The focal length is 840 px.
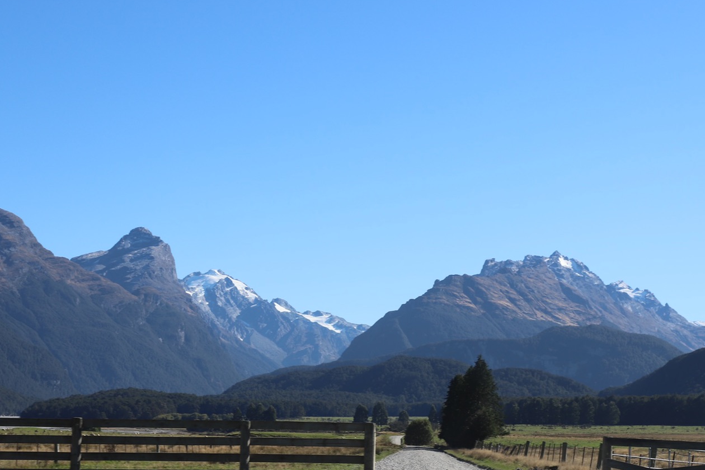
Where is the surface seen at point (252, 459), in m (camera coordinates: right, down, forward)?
(-2.46, 5.53, 20.71)

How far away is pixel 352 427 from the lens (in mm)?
20285

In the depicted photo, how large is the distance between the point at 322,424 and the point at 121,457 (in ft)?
15.4

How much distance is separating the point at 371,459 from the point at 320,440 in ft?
4.88

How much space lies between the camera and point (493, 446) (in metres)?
76.7

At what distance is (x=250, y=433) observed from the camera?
65.9 feet

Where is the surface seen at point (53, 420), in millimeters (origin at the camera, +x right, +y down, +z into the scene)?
(-8067, 5044, 23062)

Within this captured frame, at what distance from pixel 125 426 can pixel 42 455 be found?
4751mm

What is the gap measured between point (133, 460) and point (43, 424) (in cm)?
569

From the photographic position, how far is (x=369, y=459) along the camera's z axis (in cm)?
2049

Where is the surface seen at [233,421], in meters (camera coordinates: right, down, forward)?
(-2.69, 4.23, 19.12)

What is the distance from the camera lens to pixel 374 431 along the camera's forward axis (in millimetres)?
20698

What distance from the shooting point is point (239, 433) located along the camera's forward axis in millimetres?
20622

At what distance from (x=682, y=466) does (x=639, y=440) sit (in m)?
1.87

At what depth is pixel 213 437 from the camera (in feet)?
63.8

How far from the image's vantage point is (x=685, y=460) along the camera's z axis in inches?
1760

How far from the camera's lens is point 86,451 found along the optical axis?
66.7 ft
